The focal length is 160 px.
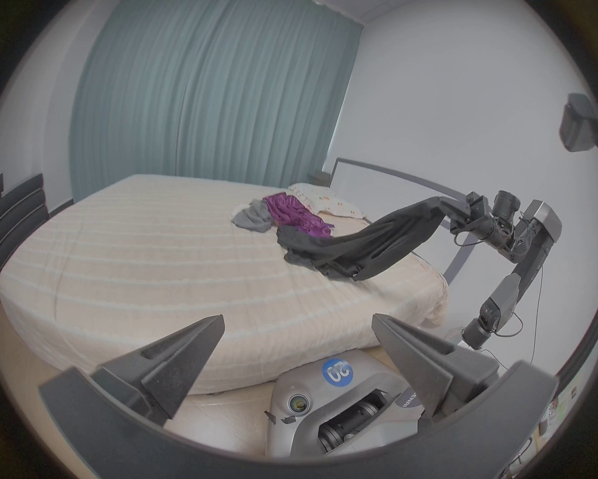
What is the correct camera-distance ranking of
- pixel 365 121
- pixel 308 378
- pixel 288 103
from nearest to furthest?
pixel 308 378 → pixel 365 121 → pixel 288 103

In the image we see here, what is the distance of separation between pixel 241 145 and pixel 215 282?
1.623m

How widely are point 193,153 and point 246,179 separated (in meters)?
0.646

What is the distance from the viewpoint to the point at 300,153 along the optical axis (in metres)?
1.800

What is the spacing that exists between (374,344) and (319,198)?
3.169 ft

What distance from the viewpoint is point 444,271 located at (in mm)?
668

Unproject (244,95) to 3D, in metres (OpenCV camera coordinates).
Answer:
(-0.542, -1.445, 1.241)

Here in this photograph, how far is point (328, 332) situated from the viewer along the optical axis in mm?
347

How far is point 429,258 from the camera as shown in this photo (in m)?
0.756

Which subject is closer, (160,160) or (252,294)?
(252,294)

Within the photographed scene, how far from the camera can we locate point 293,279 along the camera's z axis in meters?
0.463

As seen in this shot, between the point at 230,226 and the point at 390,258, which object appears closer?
the point at 390,258

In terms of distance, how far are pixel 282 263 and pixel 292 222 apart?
281mm

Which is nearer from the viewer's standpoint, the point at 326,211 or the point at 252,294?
the point at 252,294

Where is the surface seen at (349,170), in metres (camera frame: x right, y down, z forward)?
(0.487, -0.661, 1.445)

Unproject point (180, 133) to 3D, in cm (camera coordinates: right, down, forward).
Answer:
(-118.9, -106.5, 121.6)

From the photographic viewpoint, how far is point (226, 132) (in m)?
1.385

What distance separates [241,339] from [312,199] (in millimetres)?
1073

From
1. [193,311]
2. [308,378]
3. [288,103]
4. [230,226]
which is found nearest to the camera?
[193,311]

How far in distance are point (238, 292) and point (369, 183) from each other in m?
1.259

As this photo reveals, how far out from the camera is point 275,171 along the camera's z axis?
1778 mm

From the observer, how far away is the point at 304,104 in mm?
1469

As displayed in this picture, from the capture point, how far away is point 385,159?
107.7cm
